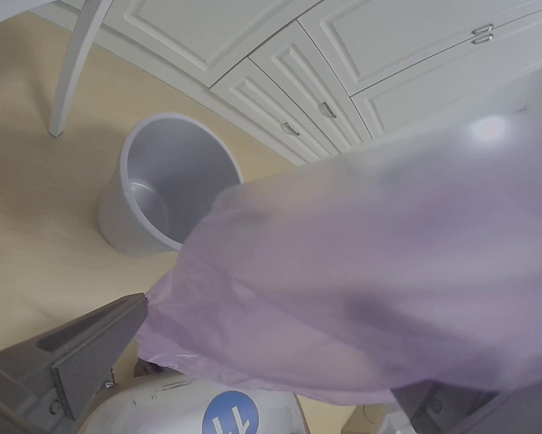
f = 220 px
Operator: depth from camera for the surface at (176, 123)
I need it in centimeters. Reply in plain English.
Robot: From where the picture was taken, the surface at (176, 123) is about 32.0 cm away.
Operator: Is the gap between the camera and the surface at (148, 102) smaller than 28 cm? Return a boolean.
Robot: false
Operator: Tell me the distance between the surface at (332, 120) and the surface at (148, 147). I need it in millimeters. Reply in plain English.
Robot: A straight line from the surface at (332, 120) to the surface at (148, 147) would be 778 mm long.
